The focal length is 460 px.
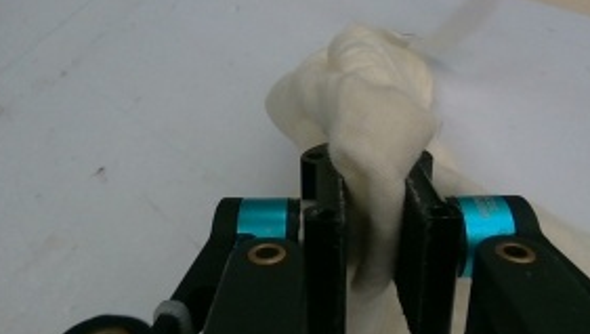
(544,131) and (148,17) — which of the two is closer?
(544,131)

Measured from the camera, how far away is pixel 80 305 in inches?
9.56

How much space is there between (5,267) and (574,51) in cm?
34.8

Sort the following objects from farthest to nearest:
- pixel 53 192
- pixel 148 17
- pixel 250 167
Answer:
pixel 148 17 > pixel 53 192 > pixel 250 167

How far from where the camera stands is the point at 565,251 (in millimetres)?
193

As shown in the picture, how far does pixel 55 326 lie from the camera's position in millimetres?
240

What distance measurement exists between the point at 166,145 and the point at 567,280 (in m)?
0.257

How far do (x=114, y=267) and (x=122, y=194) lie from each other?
0.153 ft

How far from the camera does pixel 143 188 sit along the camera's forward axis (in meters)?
0.275

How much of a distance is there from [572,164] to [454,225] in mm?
172

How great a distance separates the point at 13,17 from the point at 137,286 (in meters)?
0.326

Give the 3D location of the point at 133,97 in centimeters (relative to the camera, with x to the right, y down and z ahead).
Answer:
(-11.2, -4.8, 32.3)

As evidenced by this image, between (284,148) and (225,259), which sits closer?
(225,259)

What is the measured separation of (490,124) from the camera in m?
0.237

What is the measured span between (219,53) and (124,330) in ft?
0.942

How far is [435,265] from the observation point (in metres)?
0.081

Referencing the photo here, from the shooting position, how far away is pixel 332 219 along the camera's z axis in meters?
0.079

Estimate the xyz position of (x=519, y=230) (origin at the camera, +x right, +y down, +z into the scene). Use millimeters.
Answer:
(39, 11, 78)

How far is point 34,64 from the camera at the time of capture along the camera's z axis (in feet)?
1.238

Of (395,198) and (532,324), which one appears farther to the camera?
(395,198)

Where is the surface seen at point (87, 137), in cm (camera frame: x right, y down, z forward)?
(-13.9, -2.0, 31.2)

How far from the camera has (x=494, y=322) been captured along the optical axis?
63mm

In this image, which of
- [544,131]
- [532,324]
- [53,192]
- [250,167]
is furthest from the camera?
[53,192]
